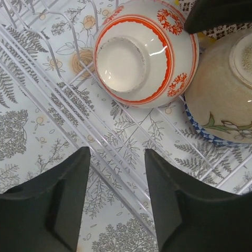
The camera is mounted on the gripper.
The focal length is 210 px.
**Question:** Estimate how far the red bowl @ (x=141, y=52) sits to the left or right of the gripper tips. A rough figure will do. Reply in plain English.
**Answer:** The arm's lateral step to align the jaws with the red bowl @ (x=141, y=52) is 2 cm right.

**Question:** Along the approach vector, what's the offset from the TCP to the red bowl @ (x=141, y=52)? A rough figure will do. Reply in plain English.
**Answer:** To be level with the red bowl @ (x=141, y=52), the gripper must still advance 8 cm.

